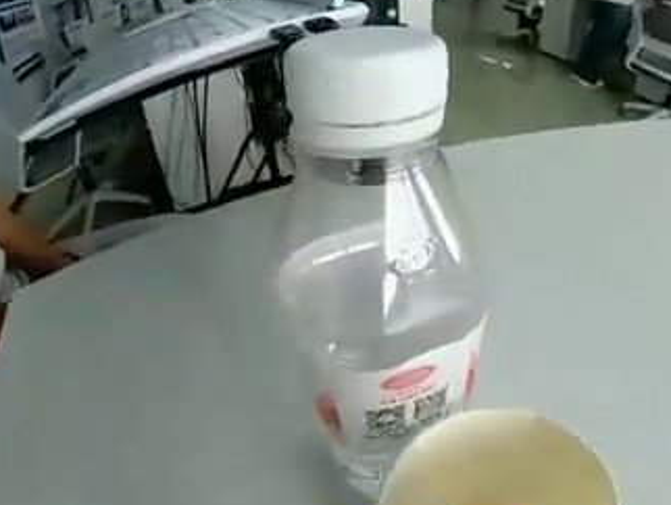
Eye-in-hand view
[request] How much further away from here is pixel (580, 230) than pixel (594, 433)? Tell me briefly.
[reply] The front-to-back separation from pixel (594, 433) back to pixel (580, 230) is 123mm.
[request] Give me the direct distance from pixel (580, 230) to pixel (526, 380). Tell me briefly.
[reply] The real-world distance between pixel (580, 230) and pixel (526, 380) is approximately 153mm.
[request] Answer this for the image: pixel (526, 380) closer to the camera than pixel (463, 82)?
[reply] yes
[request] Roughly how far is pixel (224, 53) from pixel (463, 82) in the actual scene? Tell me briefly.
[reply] distance from pixel (224, 53) to pixel (463, 82) is roughly 2921mm
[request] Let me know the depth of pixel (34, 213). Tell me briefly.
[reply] Pixel (34, 213) appears at a camera distance of 1957mm.
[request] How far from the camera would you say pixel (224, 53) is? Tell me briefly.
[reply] The z-distance from the camera to pixel (224, 53) is 271mm.
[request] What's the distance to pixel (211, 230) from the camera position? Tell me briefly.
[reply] The camera is separated from pixel (211, 230) by 348mm.
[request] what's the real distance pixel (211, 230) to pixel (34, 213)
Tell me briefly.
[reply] Pixel (211, 230) and pixel (34, 213) are 2230mm apart.
